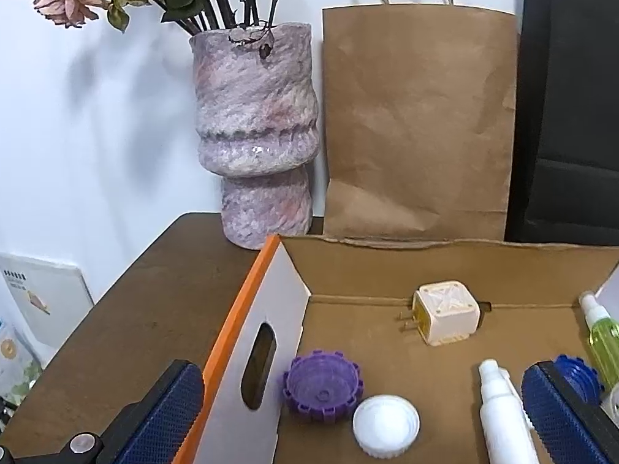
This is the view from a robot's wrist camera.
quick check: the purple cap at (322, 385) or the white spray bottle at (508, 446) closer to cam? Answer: the white spray bottle
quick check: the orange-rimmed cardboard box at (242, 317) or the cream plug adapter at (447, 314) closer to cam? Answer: the orange-rimmed cardboard box
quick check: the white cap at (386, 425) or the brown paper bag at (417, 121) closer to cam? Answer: the white cap
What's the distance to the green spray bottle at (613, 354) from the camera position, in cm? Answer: approximately 24.2cm
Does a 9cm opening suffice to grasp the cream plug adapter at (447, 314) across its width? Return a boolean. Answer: true
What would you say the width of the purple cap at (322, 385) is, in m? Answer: approximately 0.052m
